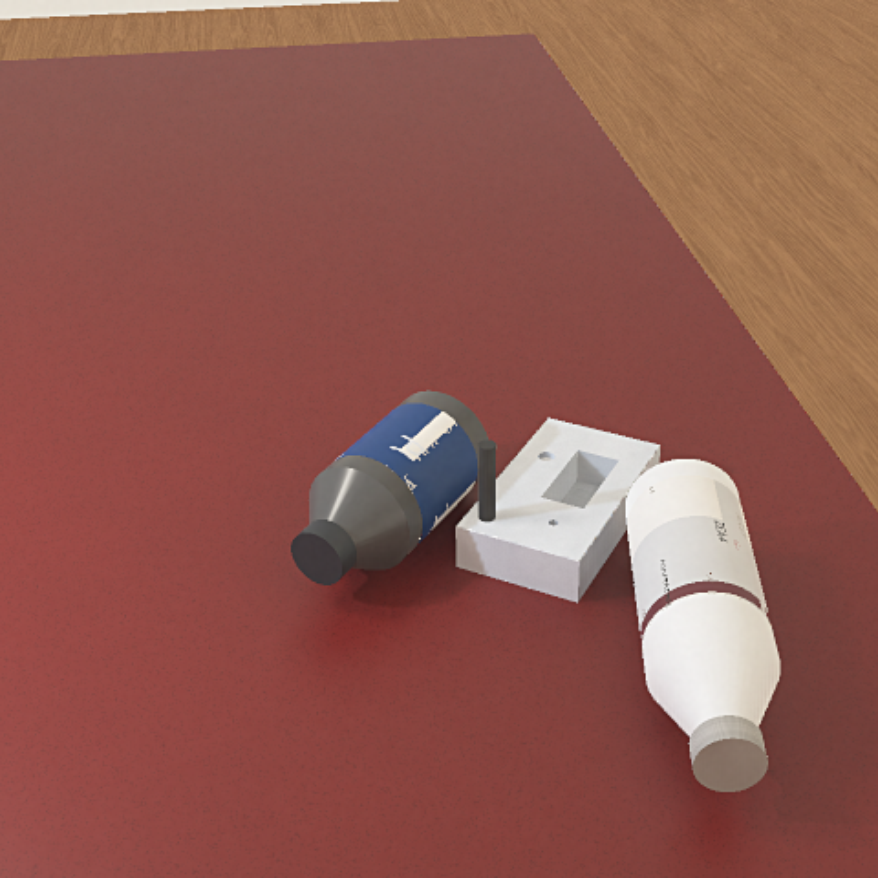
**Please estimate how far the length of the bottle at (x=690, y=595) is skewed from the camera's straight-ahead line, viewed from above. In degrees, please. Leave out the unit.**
3

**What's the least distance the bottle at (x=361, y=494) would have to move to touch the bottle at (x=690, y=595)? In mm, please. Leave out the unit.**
83

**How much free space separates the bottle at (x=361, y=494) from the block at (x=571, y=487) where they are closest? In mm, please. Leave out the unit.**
10

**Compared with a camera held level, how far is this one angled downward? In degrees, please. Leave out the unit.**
32

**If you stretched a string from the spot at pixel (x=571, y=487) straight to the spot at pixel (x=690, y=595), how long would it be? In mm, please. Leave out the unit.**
173

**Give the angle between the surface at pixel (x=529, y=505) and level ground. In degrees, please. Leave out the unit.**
0

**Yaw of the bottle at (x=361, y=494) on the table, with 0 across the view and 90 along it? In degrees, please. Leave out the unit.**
60

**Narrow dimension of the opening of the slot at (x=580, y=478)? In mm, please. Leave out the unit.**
24

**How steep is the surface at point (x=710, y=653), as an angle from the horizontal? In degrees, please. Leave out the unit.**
27

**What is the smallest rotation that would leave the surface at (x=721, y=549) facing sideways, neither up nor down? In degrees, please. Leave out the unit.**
74

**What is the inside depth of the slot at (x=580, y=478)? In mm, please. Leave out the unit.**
20

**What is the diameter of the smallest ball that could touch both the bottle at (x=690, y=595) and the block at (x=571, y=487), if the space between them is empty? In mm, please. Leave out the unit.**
5

